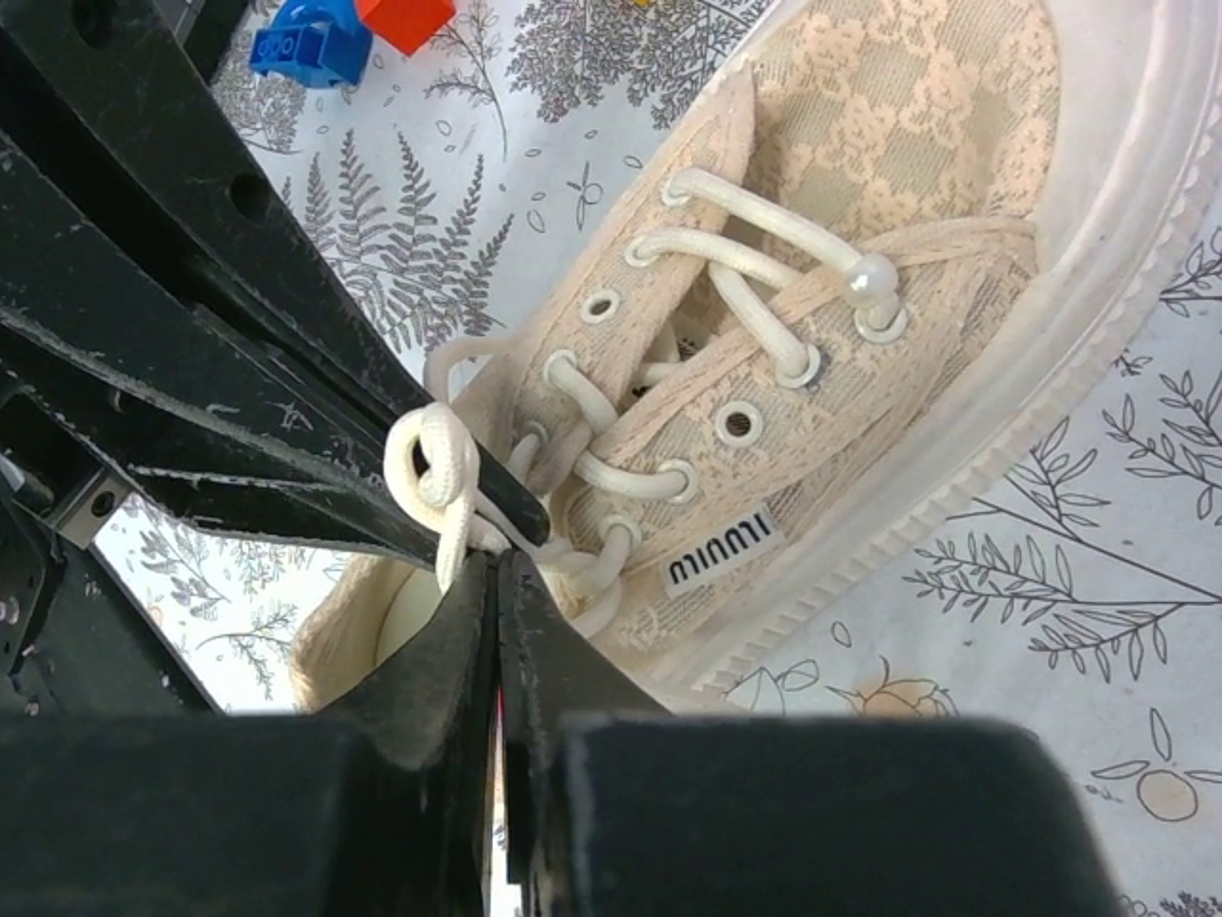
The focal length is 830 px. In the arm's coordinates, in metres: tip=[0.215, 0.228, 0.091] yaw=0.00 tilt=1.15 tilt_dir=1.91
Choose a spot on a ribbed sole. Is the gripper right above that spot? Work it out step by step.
Ribbed sole: at (724, 650)
Where the gripper would land: (701, 580)
Offset right in the picture ≈ 0.017 m
Offset up in the picture ≈ -0.017 m
Picture right, in the arm's axes = (cos(yaw), sin(yaw)) = (cos(0.00), sin(0.00)) = (1.000, 0.000)
Picture up, in the arm's axes = (-sin(yaw), cos(yaw)) = (0.000, 1.000)
Move = offset right × picture right + offset up × picture up = 0.017 × (1.000, 0.000) + (-0.017) × (0.000, 1.000) = (0.017, -0.017) m
New position = tip + move = (0.215, 0.228) + (0.017, -0.017) = (0.232, 0.211) m
Distance to move = √(0.017² + (-0.017)²) = 0.024 m
Lined up (within 0.02 m)? 0.024 ≥ 0.02, so no
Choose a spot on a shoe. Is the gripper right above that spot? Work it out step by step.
Shoe: at (852, 297)
Where the gripper would land: (701, 580)
Offset right in the picture ≈ 0.057 m
Offset up in the picture ≈ 0.047 m
Picture right, in the arm's axes = (cos(yaw), sin(yaw)) = (cos(0.00), sin(0.00)) = (1.000, 0.000)
Picture up, in the arm's axes = (-sin(yaw), cos(yaw)) = (0.000, 1.000)
Move = offset right × picture right + offset up × picture up = 0.057 × (1.000, 0.000) + 0.047 × (0.000, 1.000) = (0.057, 0.047) m
New position = tip + move = (0.215, 0.228) + (0.057, 0.047) = (0.272, 0.275) m
Distance to move = √(0.057² + 0.047²) = 0.074 m
Lined up (within 0.02 m)? 0.074 ≥ 0.02, so no
